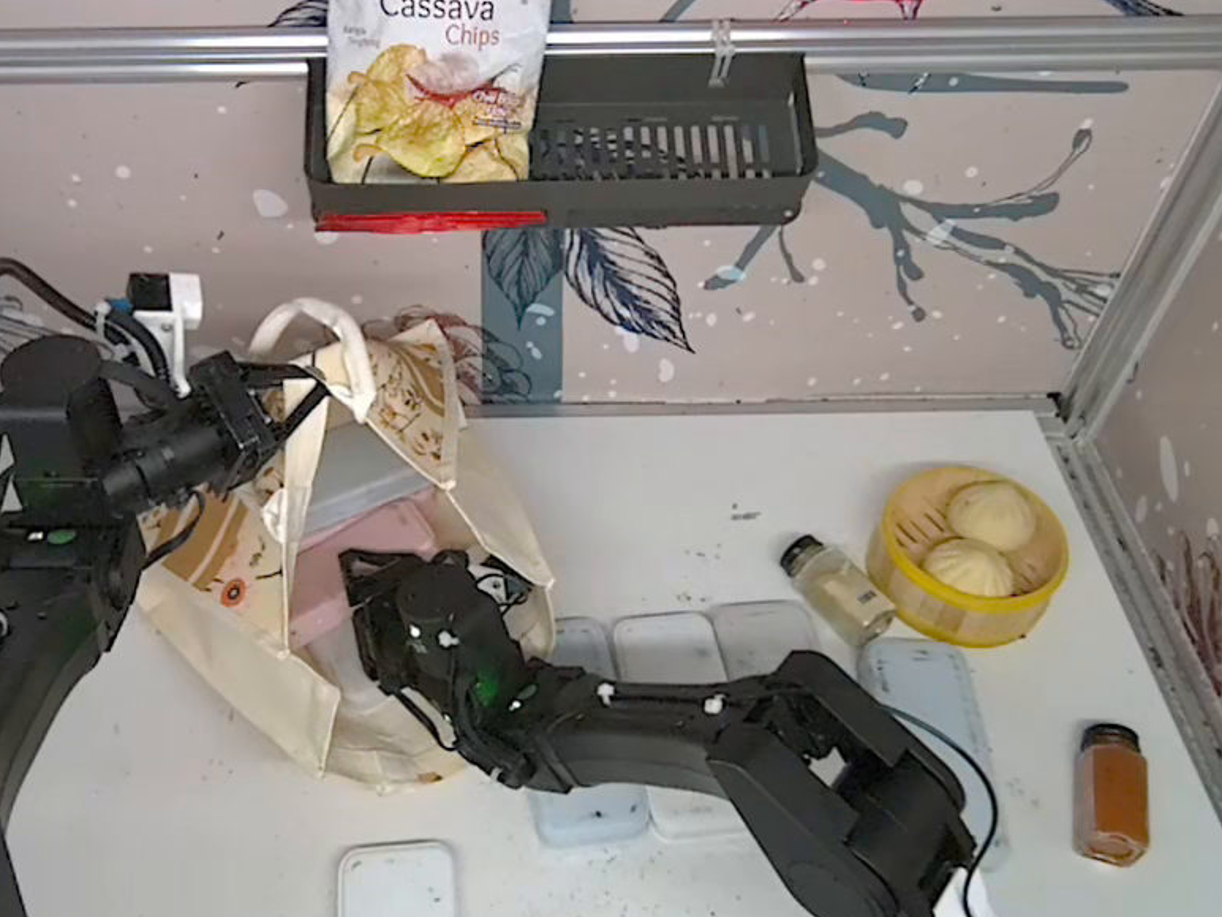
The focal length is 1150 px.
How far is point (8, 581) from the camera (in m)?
0.62
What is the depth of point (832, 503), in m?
1.15
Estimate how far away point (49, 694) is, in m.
0.58
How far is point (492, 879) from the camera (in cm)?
90.7
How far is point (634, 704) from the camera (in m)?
0.70
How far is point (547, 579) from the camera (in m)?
0.88
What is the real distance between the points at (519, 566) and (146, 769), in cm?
36.8
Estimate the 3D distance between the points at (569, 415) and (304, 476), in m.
0.54
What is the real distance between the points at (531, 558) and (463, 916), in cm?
28.0
